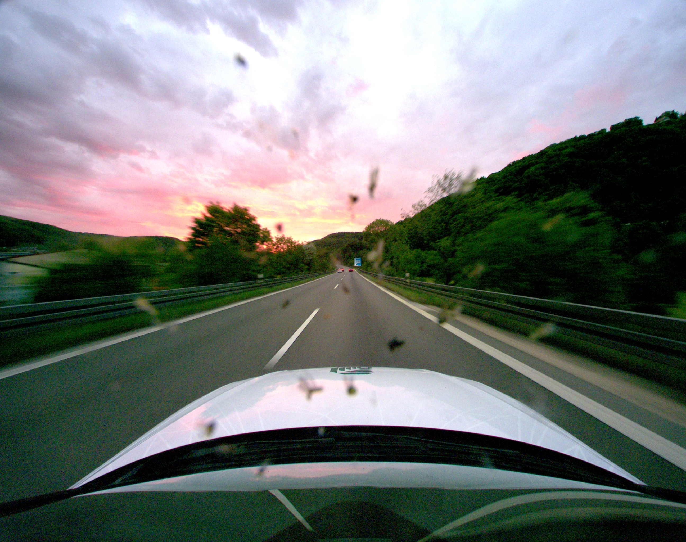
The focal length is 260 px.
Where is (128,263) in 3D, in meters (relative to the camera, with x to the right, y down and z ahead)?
(-9.27, -0.23, 10.83)

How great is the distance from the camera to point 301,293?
17802mm

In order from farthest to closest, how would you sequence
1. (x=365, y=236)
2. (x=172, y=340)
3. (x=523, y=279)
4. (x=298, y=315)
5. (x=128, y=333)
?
1. (x=365, y=236)
2. (x=523, y=279)
3. (x=298, y=315)
4. (x=128, y=333)
5. (x=172, y=340)

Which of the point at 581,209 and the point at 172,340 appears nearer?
the point at 172,340

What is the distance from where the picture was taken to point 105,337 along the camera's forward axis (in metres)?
6.10

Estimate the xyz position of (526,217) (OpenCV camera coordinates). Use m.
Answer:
(13.83, -3.97, 19.90)

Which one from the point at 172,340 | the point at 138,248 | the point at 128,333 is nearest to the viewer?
the point at 172,340

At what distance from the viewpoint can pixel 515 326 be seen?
22.5 ft

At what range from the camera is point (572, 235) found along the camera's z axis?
1641 cm

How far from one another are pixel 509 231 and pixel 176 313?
66.2 ft

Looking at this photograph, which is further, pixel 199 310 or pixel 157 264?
pixel 157 264

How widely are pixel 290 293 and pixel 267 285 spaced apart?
2624mm

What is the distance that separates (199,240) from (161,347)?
24472 millimetres

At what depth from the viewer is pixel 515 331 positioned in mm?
6282

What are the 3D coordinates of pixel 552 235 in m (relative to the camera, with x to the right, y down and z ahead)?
(13.73, -2.24, 17.25)

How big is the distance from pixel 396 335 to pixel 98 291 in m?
10.5

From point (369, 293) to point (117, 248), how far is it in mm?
13156

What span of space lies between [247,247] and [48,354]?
87.4ft

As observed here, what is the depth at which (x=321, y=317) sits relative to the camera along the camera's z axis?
8.40 m

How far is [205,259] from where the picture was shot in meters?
17.6

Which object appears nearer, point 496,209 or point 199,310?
point 199,310

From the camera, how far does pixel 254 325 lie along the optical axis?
7.32 m

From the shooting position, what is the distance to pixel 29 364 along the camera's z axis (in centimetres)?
432
